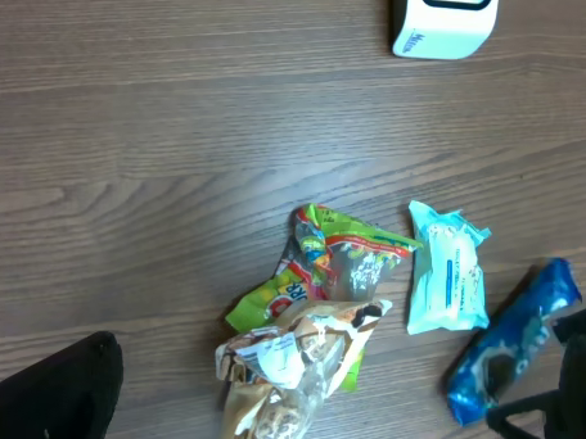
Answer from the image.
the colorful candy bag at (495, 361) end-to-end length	18.7 centimeters
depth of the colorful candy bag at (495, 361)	40.8 centimeters
